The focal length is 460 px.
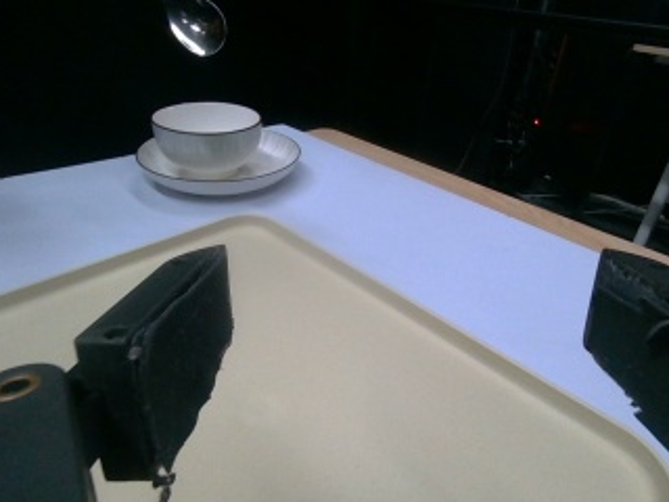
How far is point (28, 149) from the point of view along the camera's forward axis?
63.5 cm

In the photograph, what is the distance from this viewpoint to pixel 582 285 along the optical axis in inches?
14.96

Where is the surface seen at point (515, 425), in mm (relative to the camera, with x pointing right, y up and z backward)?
(104, -101, -255)

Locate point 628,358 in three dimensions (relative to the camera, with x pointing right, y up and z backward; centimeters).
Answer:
(5.3, -2.0, -7.9)

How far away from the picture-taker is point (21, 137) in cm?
62.5

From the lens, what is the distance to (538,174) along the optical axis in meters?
2.052

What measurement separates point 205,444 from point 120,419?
0.632 feet

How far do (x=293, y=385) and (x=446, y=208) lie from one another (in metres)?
0.295

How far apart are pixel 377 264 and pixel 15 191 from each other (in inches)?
14.64

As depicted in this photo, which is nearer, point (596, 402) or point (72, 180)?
point (596, 402)

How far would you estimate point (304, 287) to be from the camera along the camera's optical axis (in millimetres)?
359

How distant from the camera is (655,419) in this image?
7.3cm

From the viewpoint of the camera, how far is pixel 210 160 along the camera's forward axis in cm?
47.1

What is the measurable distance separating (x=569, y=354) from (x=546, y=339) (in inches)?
0.71

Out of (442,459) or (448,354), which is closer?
(442,459)

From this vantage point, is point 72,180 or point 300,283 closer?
point 300,283

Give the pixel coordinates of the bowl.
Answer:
[208,132]

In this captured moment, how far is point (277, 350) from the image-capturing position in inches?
11.84
